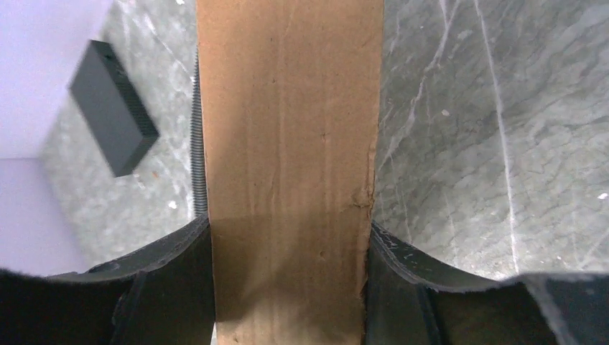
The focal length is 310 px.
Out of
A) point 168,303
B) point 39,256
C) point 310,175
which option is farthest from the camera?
point 39,256

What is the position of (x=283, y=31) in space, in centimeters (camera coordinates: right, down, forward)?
(-0.6, -4.5, 9.7)

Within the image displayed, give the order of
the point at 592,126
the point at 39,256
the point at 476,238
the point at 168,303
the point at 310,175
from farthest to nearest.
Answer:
1. the point at 39,256
2. the point at 476,238
3. the point at 592,126
4. the point at 310,175
5. the point at 168,303

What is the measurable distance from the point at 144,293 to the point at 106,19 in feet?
1.597

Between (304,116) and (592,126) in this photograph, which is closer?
(304,116)

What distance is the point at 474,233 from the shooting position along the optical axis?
0.769 ft

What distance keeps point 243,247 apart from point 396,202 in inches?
7.07

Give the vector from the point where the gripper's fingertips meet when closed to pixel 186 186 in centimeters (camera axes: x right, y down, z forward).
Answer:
(-14.5, -0.2, 24.8)

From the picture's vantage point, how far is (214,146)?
0.106 meters

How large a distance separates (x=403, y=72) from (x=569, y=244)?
16.6 cm

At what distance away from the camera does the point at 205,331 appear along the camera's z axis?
11.3cm

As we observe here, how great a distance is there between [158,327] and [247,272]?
0.135 feet

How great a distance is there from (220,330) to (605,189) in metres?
0.238

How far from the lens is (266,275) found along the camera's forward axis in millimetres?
114

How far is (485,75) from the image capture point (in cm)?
21.3

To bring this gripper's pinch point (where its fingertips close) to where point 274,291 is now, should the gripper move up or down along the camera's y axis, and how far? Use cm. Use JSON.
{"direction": "down", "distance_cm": 2.6}

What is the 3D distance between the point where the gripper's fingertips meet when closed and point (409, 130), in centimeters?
14.2

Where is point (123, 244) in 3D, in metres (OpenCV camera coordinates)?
(-0.297, 0.116, 0.508)

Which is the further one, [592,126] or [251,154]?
[592,126]

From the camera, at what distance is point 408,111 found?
0.243 m

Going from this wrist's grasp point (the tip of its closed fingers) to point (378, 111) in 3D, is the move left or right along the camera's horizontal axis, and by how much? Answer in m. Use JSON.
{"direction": "right", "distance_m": 0.030}

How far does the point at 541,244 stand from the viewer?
21.4 centimetres

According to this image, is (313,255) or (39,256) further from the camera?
(39,256)

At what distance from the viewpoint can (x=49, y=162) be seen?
596 millimetres

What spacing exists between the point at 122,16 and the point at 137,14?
0.033 meters

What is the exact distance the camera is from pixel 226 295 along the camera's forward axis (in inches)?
4.62

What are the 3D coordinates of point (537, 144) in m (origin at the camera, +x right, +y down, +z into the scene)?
(0.156, -0.020, 0.205)
